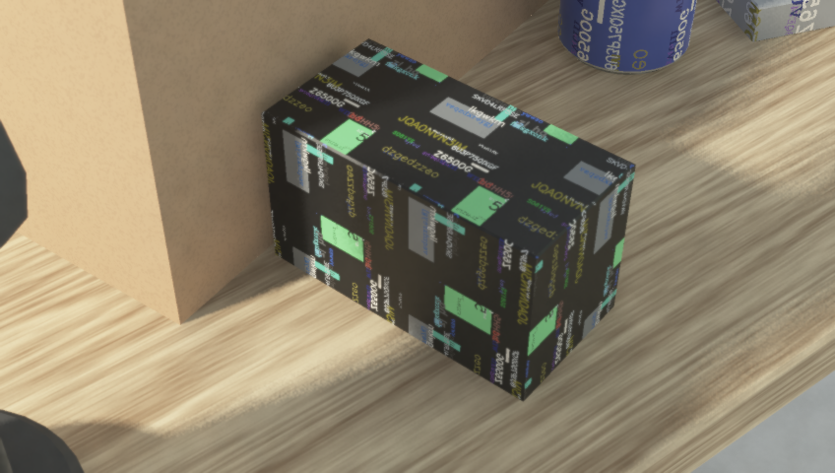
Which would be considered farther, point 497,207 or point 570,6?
point 570,6

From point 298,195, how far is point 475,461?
4.90 inches

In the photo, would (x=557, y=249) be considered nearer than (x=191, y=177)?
Yes

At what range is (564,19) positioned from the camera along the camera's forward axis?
64.0 cm

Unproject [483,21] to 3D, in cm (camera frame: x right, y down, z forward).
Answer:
(3.2, -10.4, 63.3)

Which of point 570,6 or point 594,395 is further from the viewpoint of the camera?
point 570,6

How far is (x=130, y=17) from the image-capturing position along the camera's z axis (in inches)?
16.53

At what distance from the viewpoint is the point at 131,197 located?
0.48 m

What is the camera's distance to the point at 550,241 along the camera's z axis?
44.3cm

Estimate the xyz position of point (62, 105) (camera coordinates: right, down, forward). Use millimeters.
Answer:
(-129, -47, 473)

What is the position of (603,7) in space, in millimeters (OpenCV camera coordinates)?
(87, -108, 613)

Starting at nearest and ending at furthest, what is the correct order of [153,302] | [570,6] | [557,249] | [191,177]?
[557,249], [191,177], [153,302], [570,6]

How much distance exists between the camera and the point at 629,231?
0.56 meters

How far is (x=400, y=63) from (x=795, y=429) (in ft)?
4.16

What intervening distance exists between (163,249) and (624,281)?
187mm

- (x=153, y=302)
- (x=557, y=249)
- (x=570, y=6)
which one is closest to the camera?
(x=557, y=249)

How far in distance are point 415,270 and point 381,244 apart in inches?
0.65

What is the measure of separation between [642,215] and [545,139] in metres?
0.10

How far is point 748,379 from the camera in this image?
498 millimetres

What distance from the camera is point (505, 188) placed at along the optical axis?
462mm

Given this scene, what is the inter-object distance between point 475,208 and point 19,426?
17.1 cm

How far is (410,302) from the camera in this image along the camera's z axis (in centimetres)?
50.0

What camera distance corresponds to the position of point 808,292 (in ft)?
1.75
